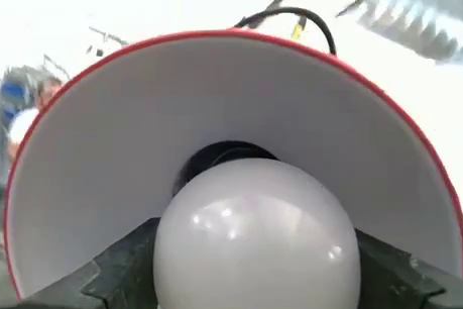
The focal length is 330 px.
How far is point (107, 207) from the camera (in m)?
0.126
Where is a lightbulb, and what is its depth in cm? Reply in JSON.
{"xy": [257, 273], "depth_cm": 7.6}
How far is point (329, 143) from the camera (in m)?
0.104
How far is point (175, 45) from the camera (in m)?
0.093
